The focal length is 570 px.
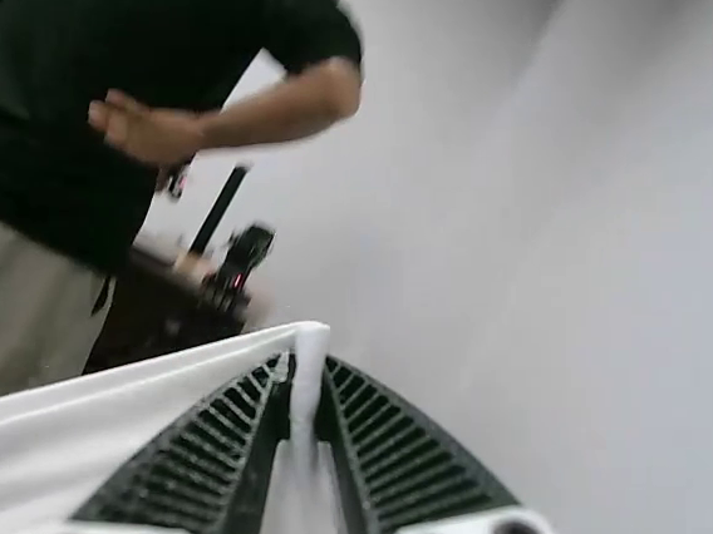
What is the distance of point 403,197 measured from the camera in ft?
6.466

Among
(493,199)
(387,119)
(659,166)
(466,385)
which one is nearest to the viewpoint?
(659,166)

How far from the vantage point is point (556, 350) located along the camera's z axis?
102.0 cm

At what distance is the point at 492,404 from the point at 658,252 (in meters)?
0.404

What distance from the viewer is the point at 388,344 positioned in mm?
1637

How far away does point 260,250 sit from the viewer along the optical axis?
46.32 inches

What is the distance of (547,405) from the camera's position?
976mm

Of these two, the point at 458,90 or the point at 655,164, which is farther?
the point at 458,90

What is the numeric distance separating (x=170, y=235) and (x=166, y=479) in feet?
6.129

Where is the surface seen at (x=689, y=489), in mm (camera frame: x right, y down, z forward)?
(403, 269, 701)

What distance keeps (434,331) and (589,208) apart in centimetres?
49.0

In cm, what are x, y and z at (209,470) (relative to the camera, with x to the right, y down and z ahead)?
(-2.3, 3.2, 8.8)

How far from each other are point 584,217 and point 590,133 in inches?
9.31

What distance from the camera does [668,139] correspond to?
1026 millimetres

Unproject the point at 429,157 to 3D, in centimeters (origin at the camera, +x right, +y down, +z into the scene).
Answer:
(25.5, -38.2, 198.2)

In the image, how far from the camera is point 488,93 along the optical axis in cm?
200.7

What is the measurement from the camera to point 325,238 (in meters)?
1.937

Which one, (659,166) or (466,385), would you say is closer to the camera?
(659,166)

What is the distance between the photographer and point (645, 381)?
83.0 centimetres

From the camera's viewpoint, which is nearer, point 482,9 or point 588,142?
point 588,142

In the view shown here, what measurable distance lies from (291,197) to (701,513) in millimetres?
1484

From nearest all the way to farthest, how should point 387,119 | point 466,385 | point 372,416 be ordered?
point 372,416
point 466,385
point 387,119

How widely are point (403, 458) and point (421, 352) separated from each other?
1.371 metres
